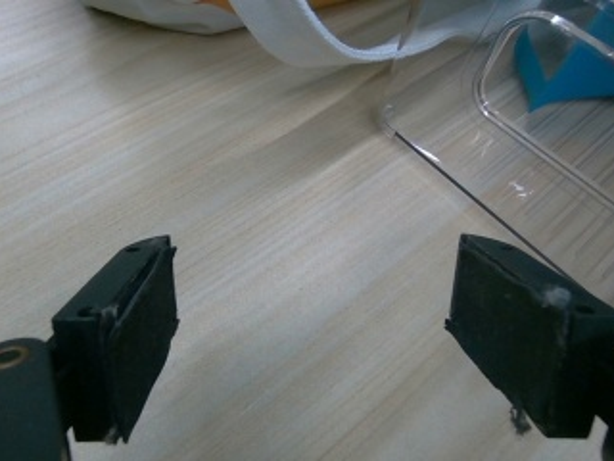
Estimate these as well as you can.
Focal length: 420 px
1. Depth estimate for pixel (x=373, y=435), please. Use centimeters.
12.0 cm
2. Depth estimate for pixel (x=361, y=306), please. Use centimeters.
13.9 cm
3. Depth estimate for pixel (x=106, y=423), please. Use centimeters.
6.5 cm
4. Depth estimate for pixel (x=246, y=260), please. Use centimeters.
14.2 cm
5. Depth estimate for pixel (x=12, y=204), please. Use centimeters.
14.2 cm
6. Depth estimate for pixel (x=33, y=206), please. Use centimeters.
14.3 cm
